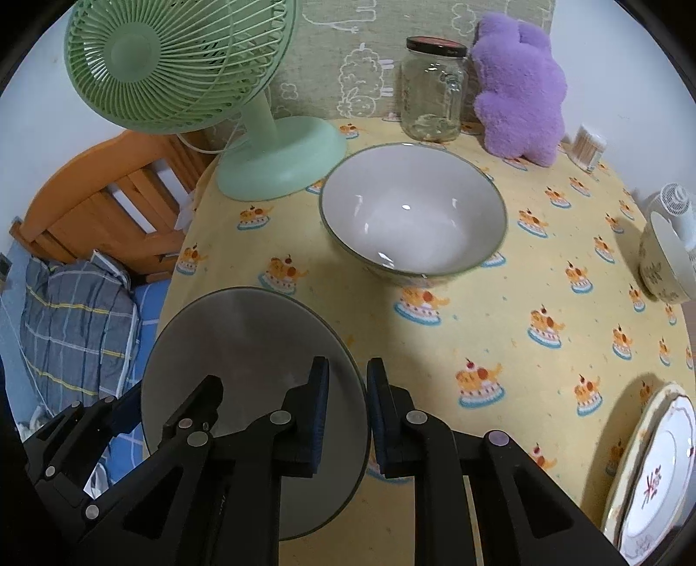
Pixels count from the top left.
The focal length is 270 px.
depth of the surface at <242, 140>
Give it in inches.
11.8 inches
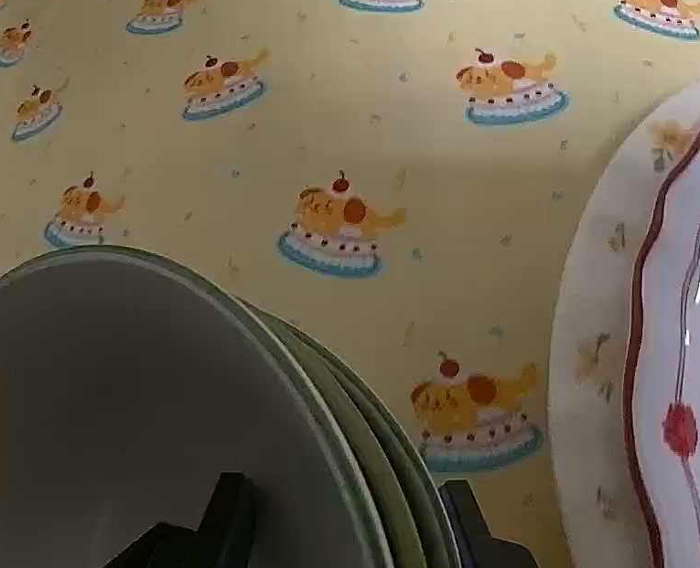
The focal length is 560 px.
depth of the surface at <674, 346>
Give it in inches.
4.3 inches
